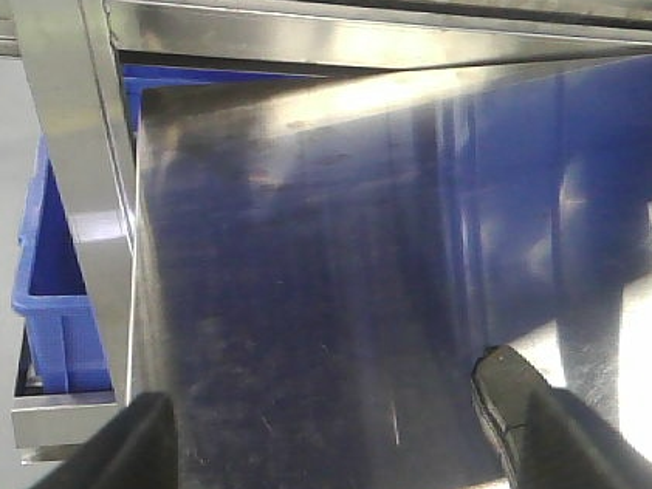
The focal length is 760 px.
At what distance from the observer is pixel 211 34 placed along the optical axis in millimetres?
595

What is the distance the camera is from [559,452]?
101 mm

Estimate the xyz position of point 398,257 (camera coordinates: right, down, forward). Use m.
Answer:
(0.044, 0.008, 0.456)

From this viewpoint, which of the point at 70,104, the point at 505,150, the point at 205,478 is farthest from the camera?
the point at 70,104

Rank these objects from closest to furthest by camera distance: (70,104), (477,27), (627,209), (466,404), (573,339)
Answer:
(466,404), (573,339), (627,209), (70,104), (477,27)

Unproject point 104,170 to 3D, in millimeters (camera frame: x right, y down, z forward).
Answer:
(-181, -60, 633)

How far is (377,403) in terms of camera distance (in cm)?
37.2

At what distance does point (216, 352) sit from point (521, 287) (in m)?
0.176

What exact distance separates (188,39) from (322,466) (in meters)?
0.374

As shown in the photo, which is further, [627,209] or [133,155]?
[133,155]

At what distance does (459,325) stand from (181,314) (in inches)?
5.96

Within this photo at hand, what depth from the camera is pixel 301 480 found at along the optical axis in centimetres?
33.9

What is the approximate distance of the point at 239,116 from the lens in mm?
579

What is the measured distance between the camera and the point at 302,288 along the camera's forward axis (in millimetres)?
436

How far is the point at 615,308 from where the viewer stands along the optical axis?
421mm

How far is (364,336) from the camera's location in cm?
40.6

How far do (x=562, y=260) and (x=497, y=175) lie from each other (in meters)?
0.094

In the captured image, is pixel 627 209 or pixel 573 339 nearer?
pixel 573 339

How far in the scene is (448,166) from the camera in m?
0.532

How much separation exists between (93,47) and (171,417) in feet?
1.647

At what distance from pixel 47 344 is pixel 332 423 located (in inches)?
22.69

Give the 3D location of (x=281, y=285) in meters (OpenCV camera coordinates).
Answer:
(-0.026, 0.024, 0.437)
